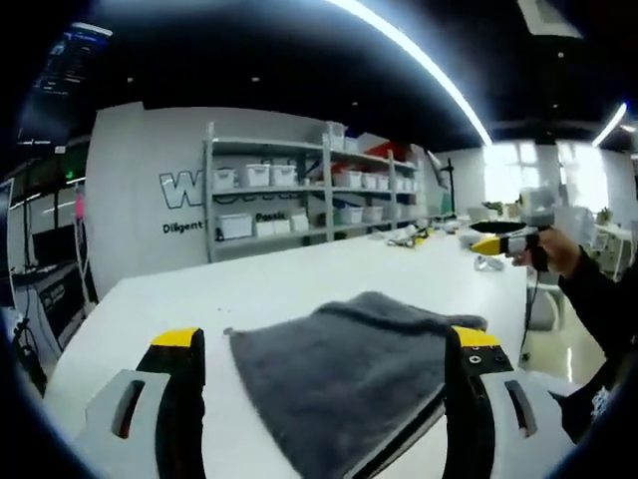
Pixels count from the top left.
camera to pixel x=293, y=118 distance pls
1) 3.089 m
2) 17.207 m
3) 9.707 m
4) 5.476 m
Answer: 1)
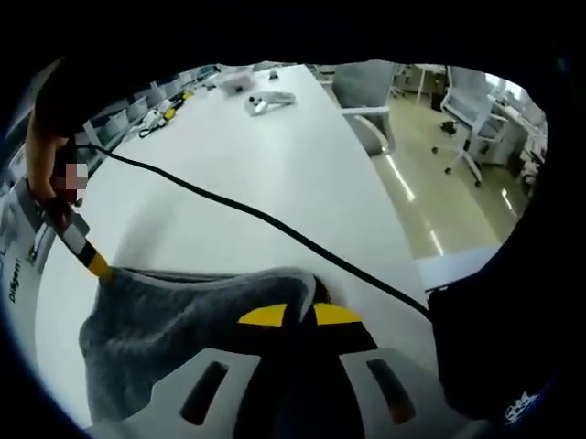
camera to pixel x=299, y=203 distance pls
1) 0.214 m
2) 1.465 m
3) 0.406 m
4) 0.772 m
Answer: 1)
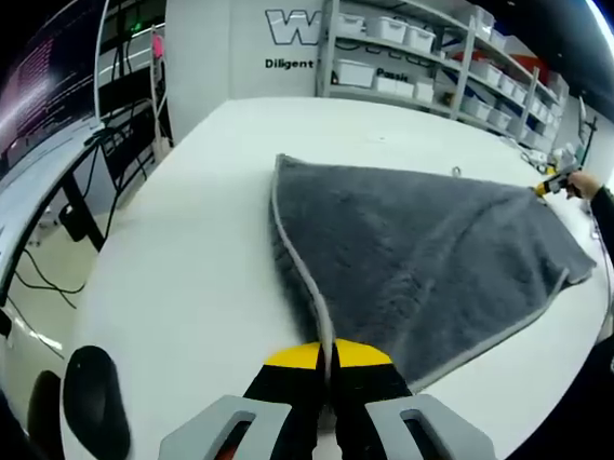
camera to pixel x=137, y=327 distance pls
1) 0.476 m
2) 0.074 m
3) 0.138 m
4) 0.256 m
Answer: 3)
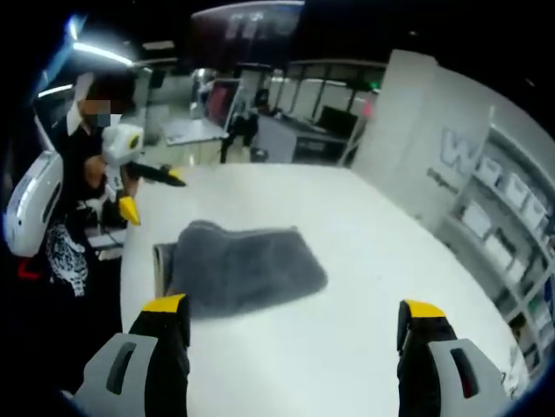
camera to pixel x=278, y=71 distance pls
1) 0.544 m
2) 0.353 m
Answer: 1)
